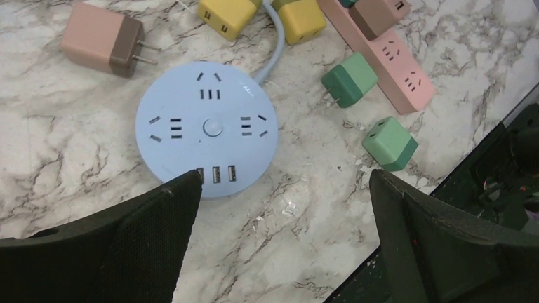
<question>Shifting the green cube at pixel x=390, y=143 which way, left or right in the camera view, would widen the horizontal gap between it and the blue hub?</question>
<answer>Right</answer>
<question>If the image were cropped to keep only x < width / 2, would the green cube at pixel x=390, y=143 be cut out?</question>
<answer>Yes</answer>
